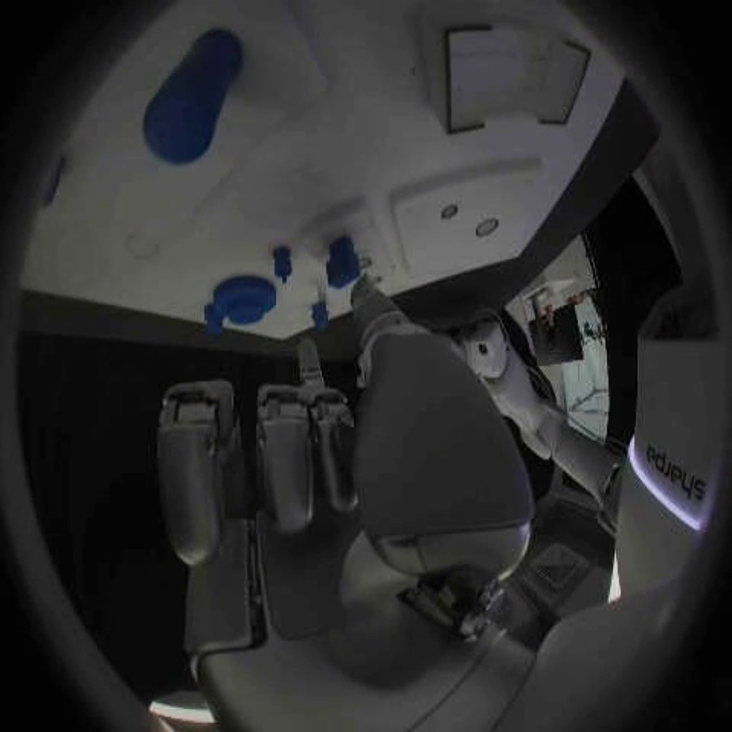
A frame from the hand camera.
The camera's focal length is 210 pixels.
What's the z-distance of the small blue peg located at x=342, y=264 from the camera? Reply in plain English. The scene depth at the small blue peg located at x=342, y=264 is 13.7 cm.
how far is the spot at x=276, y=340 from the small blue peg located at x=342, y=264 in real life
Reply in plain English. The segment joining the small blue peg located at x=342, y=264 and the spot at x=276, y=340 has a length of 25.7 cm.
Depth of the spot at x=487, y=270 from the viewer? Reply in plain English. By my estimate, the spot at x=487, y=270 is 26.2 cm from the camera.
What distance separates the spot at x=200, y=269 from the camera? Reply in plain English. Along the camera's viewing axis, the spot at x=200, y=269 is 12.6 cm out.
From this vantage point, how far off is the spot at x=298, y=159? Reply in plain English. The spot at x=298, y=159 is at a depth of 8.1 cm.
